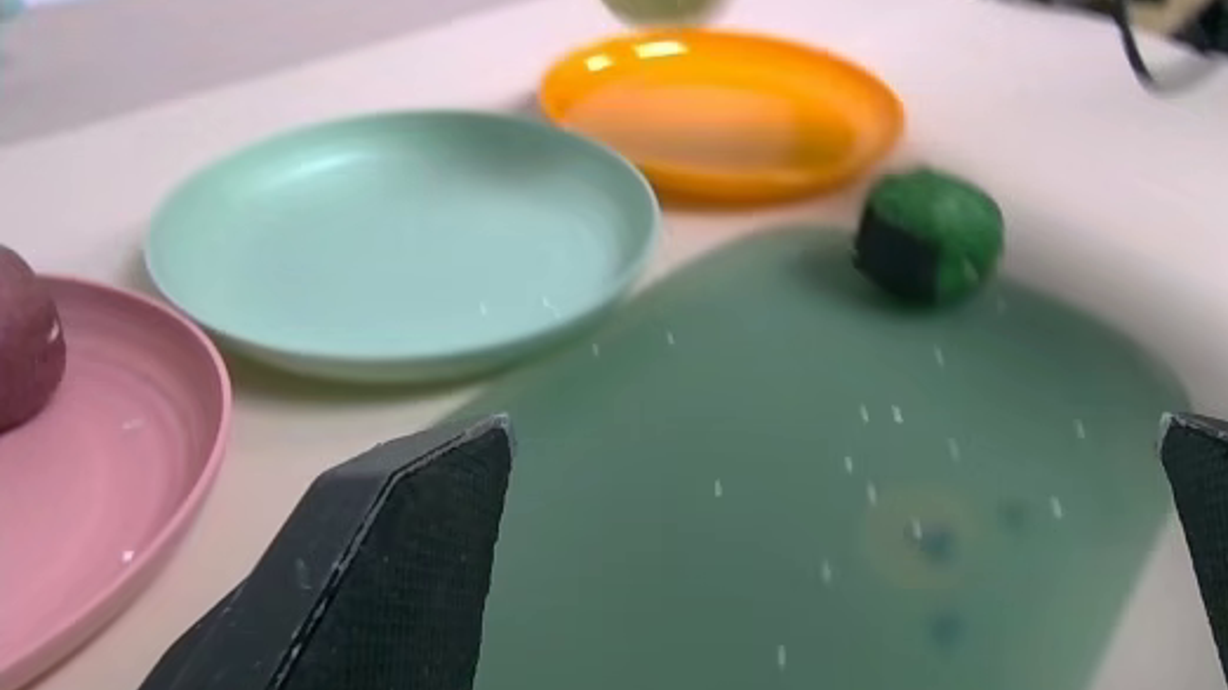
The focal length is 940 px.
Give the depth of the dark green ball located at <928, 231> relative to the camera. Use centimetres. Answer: approx. 34.7 cm
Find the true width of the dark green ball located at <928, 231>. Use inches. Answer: approx. 2.2 in
